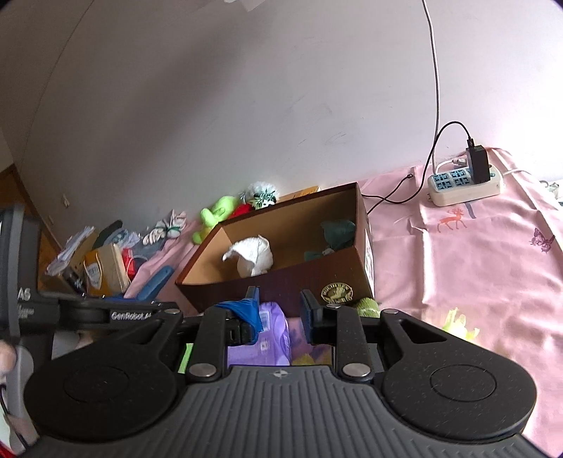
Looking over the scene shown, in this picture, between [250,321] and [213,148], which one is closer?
[250,321]

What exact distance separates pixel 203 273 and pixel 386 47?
0.674m

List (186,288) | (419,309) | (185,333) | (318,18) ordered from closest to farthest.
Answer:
(185,333)
(419,309)
(186,288)
(318,18)

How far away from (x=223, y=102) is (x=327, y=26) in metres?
0.374

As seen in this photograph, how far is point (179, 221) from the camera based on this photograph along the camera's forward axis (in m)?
0.997

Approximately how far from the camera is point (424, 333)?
0.071 m

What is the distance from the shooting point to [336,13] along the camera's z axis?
475 mm

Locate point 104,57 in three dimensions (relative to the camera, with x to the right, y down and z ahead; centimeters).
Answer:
(-70.0, -67.8, 68.9)

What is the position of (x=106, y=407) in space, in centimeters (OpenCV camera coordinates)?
(-3.6, 3.7, 3.6)

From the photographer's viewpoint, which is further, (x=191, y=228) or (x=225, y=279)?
(x=191, y=228)

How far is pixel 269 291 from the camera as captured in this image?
0.358 meters

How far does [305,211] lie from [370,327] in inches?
17.31

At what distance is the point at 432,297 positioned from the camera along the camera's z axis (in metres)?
0.305

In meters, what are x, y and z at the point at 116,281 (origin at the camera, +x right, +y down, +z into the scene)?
(-0.590, 0.185, 0.792)

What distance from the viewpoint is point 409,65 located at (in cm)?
49.8

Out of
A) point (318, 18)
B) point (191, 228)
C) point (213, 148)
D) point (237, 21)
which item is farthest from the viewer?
point (191, 228)

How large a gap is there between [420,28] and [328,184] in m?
0.527

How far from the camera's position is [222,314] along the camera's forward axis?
0.281ft

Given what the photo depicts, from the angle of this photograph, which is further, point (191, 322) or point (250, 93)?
point (250, 93)

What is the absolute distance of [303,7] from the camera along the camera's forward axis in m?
0.486

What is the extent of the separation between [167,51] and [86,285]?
3.054 ft

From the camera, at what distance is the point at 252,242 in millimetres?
483

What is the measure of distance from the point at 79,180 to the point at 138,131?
0.663 meters
